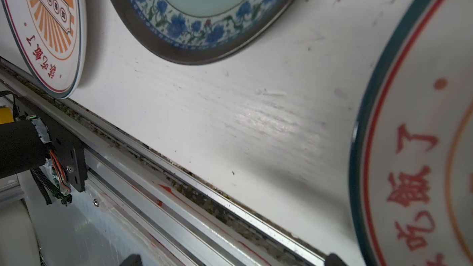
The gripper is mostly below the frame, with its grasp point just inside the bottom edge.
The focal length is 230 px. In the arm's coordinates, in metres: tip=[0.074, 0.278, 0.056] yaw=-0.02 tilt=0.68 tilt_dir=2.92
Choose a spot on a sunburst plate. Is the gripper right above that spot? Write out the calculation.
Sunburst plate: at (470, 182)
Spot straight below the gripper: (280, 208)
Error right in the image ~ 0.067 m
Error up in the image ~ 0.039 m
Image right, in the arm's axes = (cos(yaw), sin(yaw)) = (cos(-0.02), sin(-0.02)) = (1.000, -0.020)
Image up, in the arm's axes = (-sin(yaw), cos(yaw)) = (0.020, 1.000)
Move = error right * image right + error up * image up = 0.067 * (1.000, -0.020) + 0.039 * (0.020, 1.000) = (0.068, 0.038) m
New position = tip + move = (0.074, 0.278) + (0.068, 0.038) = (0.142, 0.316) m
Distance to move = sqrt(0.068**2 + 0.038**2) = 0.078 m
Lined up (within 0.02 m)? 0.078 >= 0.02, so no
